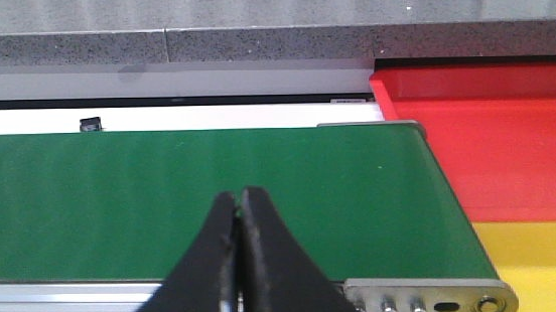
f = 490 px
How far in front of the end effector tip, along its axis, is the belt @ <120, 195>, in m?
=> Approx. 0.176 meters.
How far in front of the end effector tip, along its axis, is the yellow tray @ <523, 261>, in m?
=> Approx. 0.172 meters.
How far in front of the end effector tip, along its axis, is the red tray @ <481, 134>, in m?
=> Approx. 0.334 meters.
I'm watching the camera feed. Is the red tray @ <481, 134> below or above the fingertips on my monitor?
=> Above.
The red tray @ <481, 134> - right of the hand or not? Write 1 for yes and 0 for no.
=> 1
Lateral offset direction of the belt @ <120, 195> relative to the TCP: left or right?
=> Left.
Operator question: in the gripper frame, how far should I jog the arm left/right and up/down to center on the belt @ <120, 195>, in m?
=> 0.079 meters left, then 0.102 meters down.
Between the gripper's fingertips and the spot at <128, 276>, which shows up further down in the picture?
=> The spot at <128, 276>.
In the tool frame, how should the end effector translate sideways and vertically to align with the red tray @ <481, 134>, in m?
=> 0.226 meters right, then 0.132 meters down.
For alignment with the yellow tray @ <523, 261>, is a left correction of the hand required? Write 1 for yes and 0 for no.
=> 0
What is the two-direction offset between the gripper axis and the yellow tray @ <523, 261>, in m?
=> 0.183 meters right, then 0.147 meters down.
